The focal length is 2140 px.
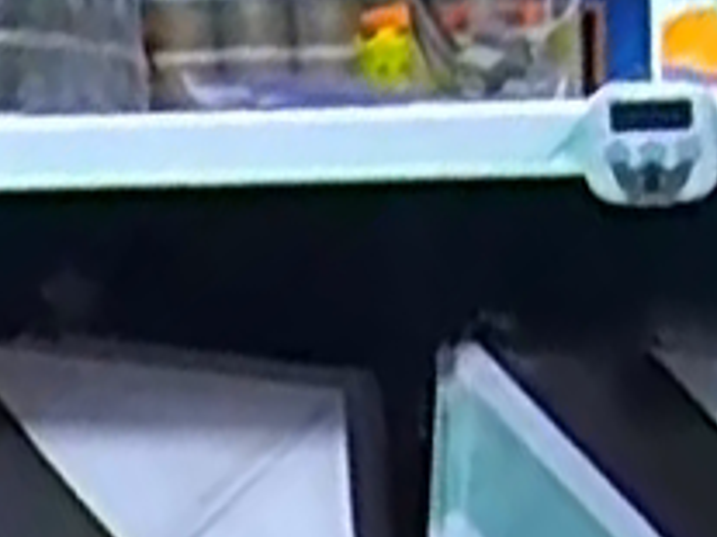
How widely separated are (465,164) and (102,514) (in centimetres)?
29.5

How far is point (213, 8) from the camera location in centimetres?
130.8

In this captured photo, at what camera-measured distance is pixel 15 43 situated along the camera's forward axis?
106.8 centimetres

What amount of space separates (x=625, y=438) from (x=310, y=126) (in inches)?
8.74

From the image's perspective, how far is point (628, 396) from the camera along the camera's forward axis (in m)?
1.068

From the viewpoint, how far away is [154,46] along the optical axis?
4.308 ft

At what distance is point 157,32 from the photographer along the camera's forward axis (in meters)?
1.313

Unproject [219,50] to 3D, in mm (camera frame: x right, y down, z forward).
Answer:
(-84, -133, 1303)

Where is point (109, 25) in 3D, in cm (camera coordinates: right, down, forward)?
(-13.9, -13.5, 119.2)

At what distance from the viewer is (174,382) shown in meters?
1.163

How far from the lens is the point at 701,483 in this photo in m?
1.070

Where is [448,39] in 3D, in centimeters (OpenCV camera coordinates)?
(4.6, -11.7, 109.8)

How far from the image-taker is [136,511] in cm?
115.4

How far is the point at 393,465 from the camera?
48.70 inches
